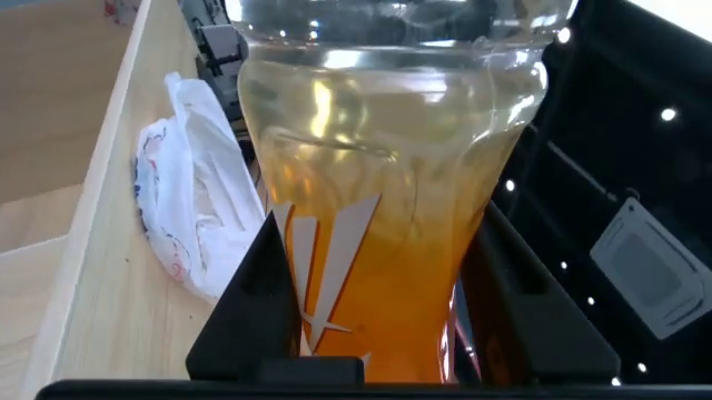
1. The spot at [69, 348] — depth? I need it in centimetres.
Approximately 23.8 centimetres.
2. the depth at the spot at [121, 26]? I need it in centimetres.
Its depth is about 82.5 centimetres.
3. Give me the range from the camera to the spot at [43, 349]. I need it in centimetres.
I'd say 22.0 centimetres.
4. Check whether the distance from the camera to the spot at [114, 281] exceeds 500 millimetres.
no
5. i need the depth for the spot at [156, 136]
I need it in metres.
Approximately 0.456 metres.
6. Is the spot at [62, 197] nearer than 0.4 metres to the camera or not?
no
